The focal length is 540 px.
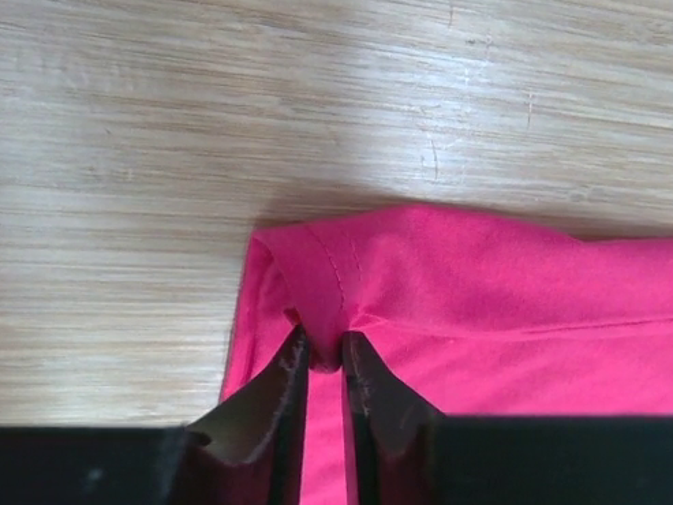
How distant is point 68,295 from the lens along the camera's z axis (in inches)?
5.88

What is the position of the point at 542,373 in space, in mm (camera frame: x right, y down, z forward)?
(75, 44, 193)

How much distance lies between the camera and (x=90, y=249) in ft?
0.468

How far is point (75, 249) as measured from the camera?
0.466 ft

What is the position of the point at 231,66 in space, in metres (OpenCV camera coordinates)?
(-0.024, -0.042, 0.124)

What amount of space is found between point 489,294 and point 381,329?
1.34 inches

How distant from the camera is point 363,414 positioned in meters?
0.087

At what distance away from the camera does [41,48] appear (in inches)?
4.52

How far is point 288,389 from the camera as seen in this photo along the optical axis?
99mm

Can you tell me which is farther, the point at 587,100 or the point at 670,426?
the point at 587,100

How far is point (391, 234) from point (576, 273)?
0.202ft

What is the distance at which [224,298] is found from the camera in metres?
0.160

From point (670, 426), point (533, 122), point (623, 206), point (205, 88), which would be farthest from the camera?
point (623, 206)

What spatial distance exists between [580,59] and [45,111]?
0.429 feet

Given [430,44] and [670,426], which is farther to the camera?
[430,44]

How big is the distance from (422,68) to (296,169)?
0.040 m

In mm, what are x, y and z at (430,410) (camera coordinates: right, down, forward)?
(16, 27, 90)

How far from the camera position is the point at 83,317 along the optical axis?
15.4 cm

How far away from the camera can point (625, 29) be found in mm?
136

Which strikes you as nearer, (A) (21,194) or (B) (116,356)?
(A) (21,194)

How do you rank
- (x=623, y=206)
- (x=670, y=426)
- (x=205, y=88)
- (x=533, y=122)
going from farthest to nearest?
1. (x=623, y=206)
2. (x=533, y=122)
3. (x=205, y=88)
4. (x=670, y=426)

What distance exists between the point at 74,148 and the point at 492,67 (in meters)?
0.104

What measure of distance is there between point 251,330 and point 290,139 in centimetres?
6.1
